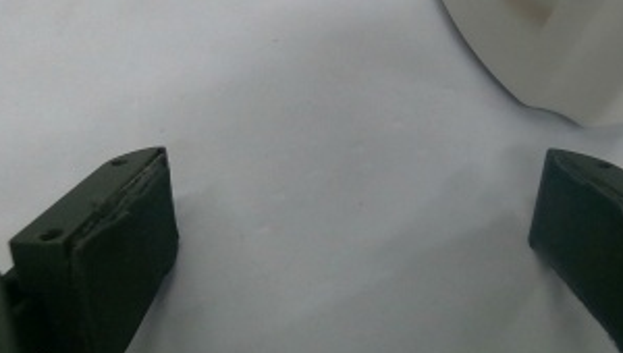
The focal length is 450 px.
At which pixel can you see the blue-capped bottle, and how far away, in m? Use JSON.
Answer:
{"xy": [603, 15], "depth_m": 0.088}

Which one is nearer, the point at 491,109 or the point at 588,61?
the point at 588,61

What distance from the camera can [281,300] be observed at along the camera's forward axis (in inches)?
3.91

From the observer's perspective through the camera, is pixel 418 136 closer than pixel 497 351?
No

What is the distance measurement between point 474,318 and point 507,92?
6.1 cm

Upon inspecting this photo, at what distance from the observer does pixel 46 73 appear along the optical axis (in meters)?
0.125

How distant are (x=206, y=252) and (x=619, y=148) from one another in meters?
0.106

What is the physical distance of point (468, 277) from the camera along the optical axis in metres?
0.100

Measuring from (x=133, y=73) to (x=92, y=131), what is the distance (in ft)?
0.064

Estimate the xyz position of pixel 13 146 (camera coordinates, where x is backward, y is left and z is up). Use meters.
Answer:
(-0.116, 0.075, 0.008)

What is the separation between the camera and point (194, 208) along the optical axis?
4.26 inches

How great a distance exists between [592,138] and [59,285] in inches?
4.78

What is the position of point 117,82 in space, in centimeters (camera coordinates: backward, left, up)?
(-12.3, 5.2, 2.5)

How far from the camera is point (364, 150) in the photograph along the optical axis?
11.4 cm

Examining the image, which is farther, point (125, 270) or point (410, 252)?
point (410, 252)

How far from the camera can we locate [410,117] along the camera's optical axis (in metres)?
0.117

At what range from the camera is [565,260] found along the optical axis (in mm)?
83

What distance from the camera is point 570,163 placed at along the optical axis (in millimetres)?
84
